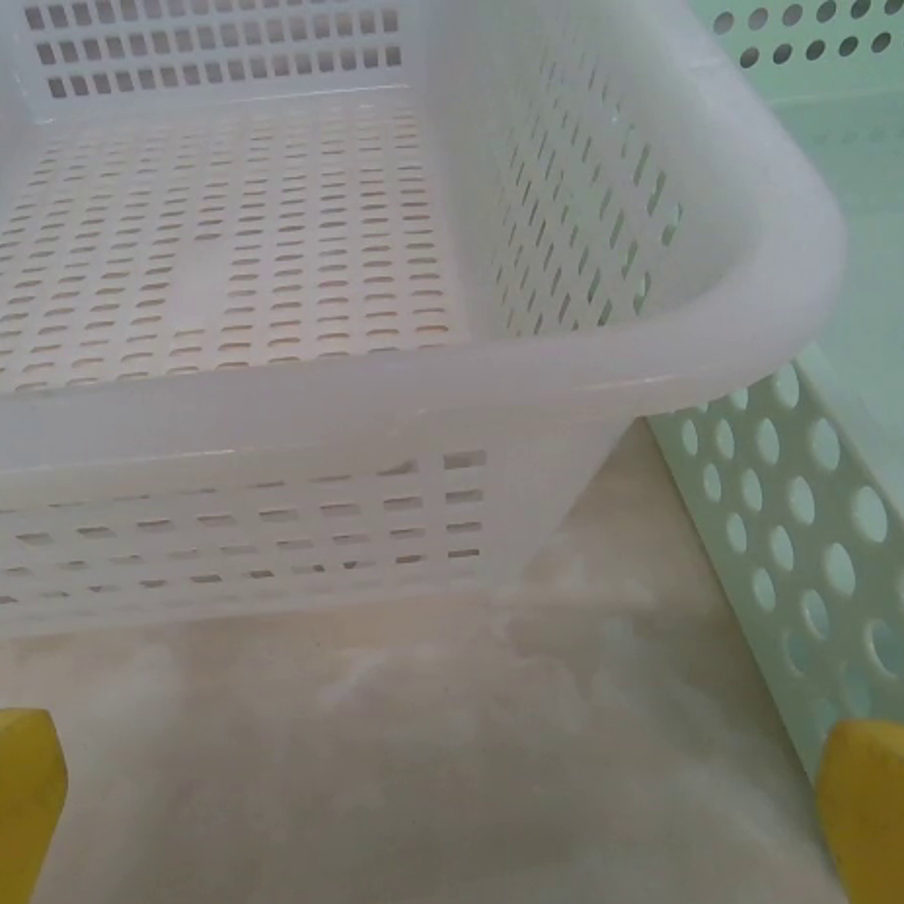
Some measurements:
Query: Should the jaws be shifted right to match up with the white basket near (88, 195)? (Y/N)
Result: N
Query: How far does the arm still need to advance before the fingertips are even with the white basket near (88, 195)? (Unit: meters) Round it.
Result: 0.26
